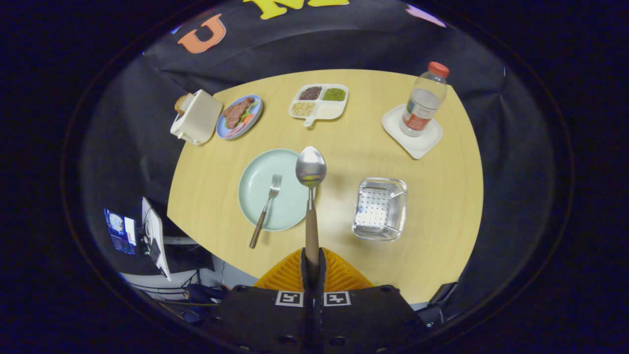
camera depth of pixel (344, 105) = 36.6 centimeters
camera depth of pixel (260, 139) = 41.9 centimeters
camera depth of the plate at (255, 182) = 37.3 centimeters
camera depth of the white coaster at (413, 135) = 30.0 centimeters
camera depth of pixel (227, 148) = 45.0 centimeters
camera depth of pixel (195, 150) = 51.0 centimeters
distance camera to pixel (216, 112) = 48.4 centimeters
